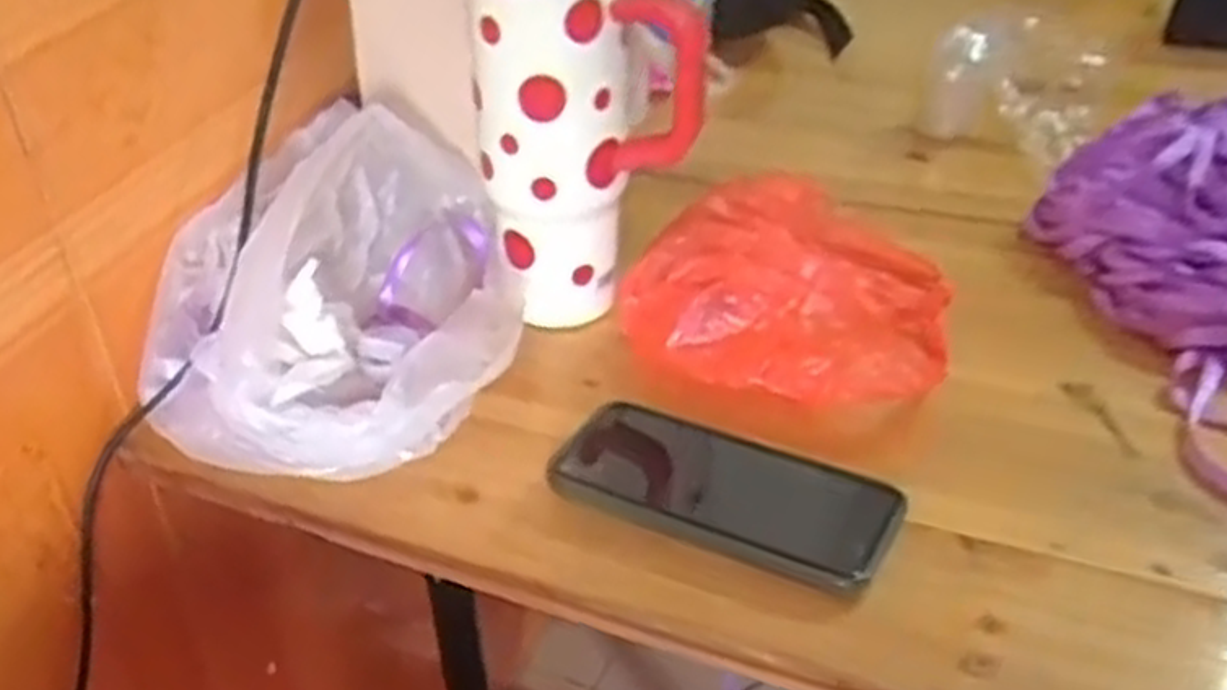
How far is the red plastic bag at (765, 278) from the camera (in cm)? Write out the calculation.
Edges: (620, 284), (949, 352)
Actual size ≈ 19.2 cm
Size in the image = √((949 − 620)² + (352 − 284)²) = 336 px
Focal length ≈ 1170 px
Depth = focal length × actual size / size in the image = 1170 × 19.2 / 336 = 66.9 cm
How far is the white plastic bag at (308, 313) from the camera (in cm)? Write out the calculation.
Edges: (342, 97), (339, 481)
Actual size ≈ 22.1 cm
Size in the image = √((342 − 339)² + (481 − 97)²) = 384 px
Depth = focal length × actual size / size in the image = 1170 × 22.1 / 384 = 67.3 cm
